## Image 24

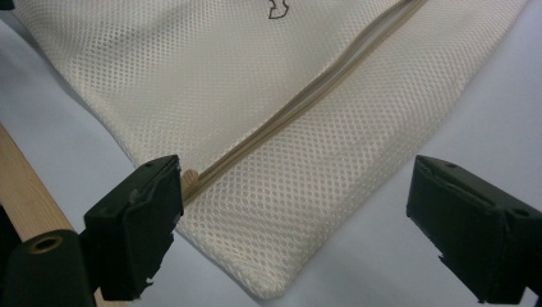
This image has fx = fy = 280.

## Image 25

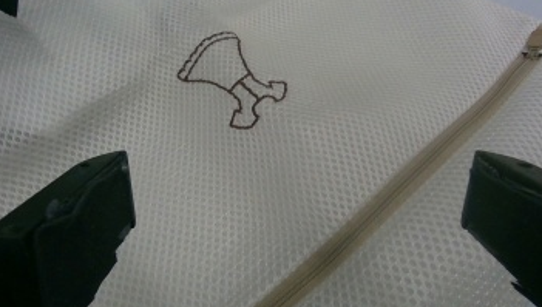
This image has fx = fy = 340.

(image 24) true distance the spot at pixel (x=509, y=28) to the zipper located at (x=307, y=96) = 0.18 metres
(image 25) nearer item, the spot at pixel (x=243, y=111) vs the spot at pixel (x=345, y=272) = The spot at pixel (x=345, y=272)
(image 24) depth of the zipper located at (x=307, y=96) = 0.19 metres
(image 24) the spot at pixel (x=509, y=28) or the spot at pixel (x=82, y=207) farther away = The spot at pixel (x=509, y=28)
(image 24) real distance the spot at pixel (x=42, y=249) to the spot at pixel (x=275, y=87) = 0.17 metres
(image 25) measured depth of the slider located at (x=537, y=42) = 0.23 metres
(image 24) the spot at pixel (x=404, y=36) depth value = 0.21 metres
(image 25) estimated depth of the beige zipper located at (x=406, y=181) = 0.17 metres
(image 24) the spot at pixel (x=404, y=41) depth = 0.20 metres
